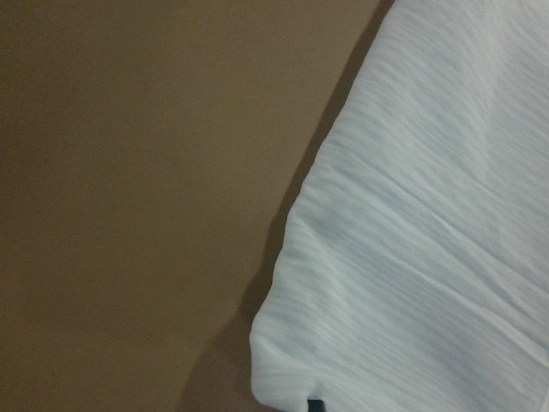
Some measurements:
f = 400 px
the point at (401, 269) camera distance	19 centimeters.
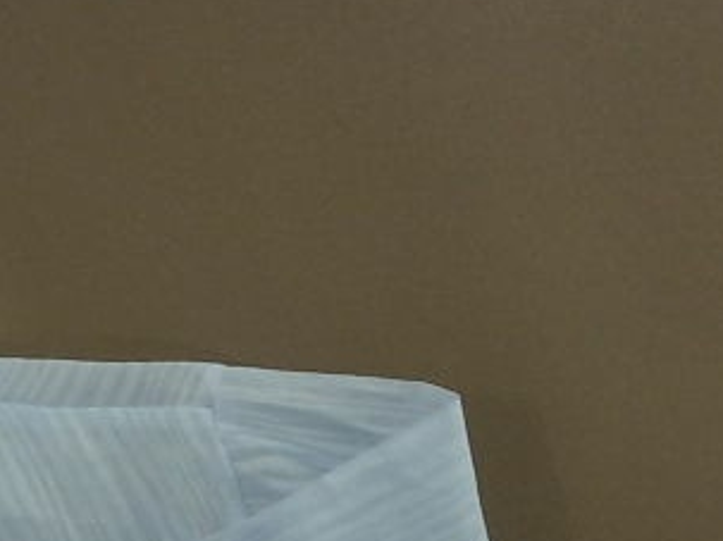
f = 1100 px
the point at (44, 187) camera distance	28 centimeters.
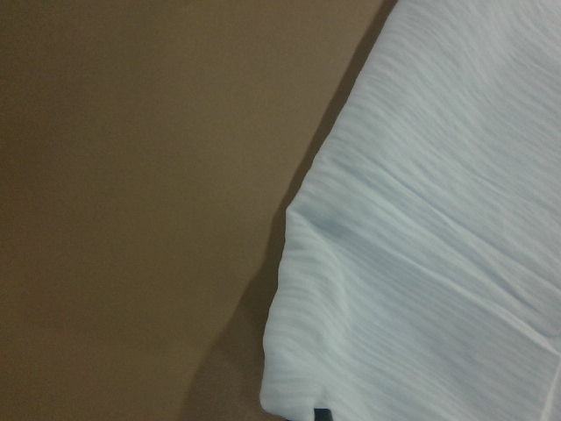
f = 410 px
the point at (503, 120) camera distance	21 centimeters.
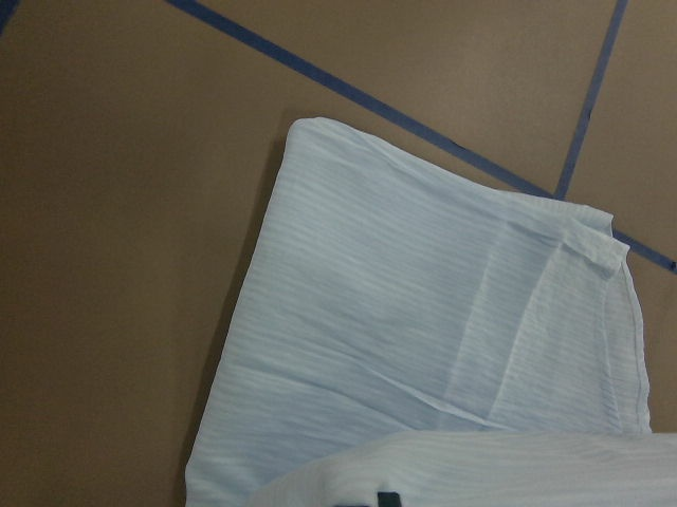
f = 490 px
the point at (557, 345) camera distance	38 centimeters.
